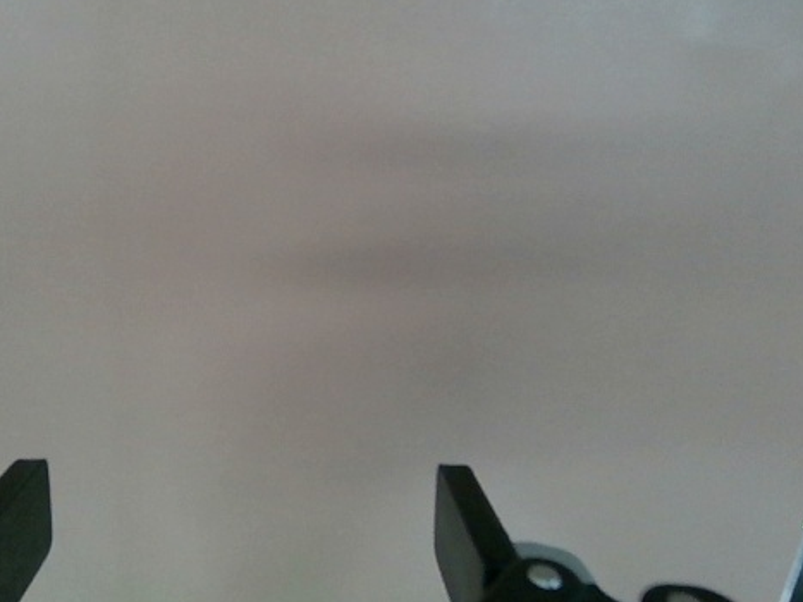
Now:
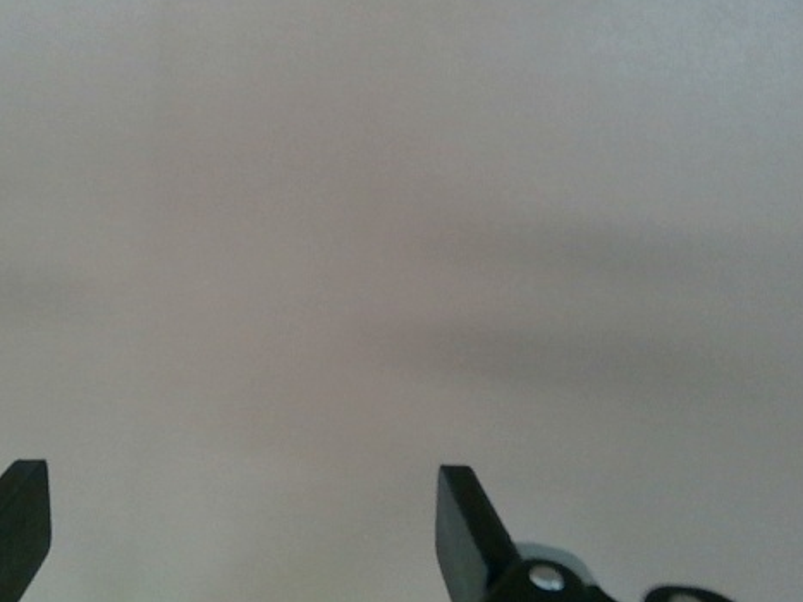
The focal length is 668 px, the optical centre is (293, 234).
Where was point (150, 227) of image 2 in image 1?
[119, 296]
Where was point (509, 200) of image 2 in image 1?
[445, 230]
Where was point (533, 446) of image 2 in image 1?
[482, 433]
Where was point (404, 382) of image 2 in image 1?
[368, 398]
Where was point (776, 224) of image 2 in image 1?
[661, 222]
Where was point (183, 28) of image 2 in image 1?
[132, 109]
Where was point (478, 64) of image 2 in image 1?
[408, 115]
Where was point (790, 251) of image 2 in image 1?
[673, 243]
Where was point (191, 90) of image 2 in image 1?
[146, 165]
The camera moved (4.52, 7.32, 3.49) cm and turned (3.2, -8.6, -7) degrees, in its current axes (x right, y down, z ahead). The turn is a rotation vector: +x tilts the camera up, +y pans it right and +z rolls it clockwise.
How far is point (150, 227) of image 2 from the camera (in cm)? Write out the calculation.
Same point in image 1: (119, 296)
Lens distortion: small
With the camera's turn undone = (119, 296) rotated by (-3.2, 8.6, 7) degrees = (214, 316)
Parallax in y = 316 − 227 = 89 px
Pixels from centre = 316 − 234 = 82 px
Depth = (focal length × move down − pixels from centre × move ahead) ÷ parallax = (668 × 7.32 − 82 × 3.49) ÷ 89 = (4889.76 − 286.18) ÷ 89 = 4603.58 ÷ 89 = 51.7 cm
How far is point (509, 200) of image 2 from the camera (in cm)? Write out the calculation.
Same point in image 1: (445, 230)
Lens distortion: small
With the camera's turn undone = (445, 230) rotated by (-3.2, 8.6, 7) degrees = (552, 294)
Parallax in y = 294 − 200 = 94 px
Pixels from centre = 294 − 234 = 60 px
Depth = (focal length × move down − pixels from centre × move ahead) ÷ parallax = (668 × 7.32 − 60 × 3.49) ÷ 94 = (4889.76 − 209.4) ÷ 94 = 4680.36 ÷ 94 = 49.8 cm
